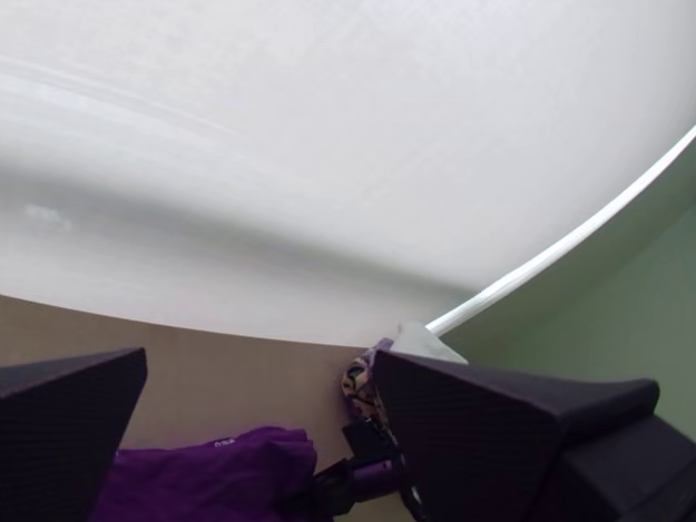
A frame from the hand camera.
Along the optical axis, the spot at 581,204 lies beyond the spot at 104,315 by 39.6 centimeters.
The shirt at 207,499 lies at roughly 33.4 centimeters from the camera.
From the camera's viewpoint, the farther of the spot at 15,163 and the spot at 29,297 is the spot at 29,297.
